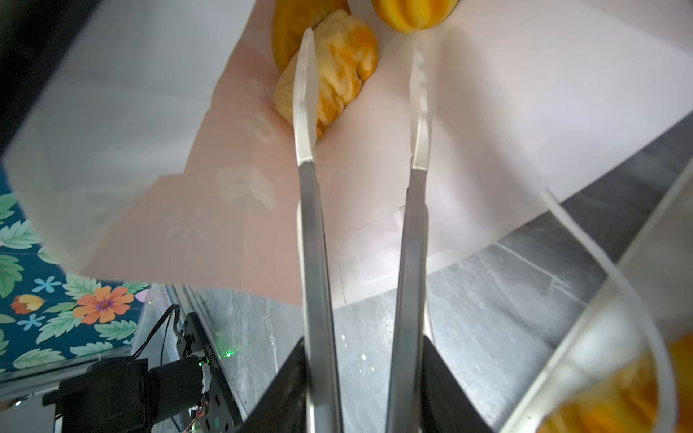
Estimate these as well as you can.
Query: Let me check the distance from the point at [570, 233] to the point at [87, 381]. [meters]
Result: about 0.466 meters
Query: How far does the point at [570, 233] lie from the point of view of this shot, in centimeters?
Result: about 14.9 centimeters
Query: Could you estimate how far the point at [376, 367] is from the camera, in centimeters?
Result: about 21.4 centimeters
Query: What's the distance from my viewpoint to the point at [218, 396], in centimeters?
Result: about 31.6 centimeters
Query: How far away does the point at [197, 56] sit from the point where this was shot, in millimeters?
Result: about 72 millimeters
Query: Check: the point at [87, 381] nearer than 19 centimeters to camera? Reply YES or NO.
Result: NO
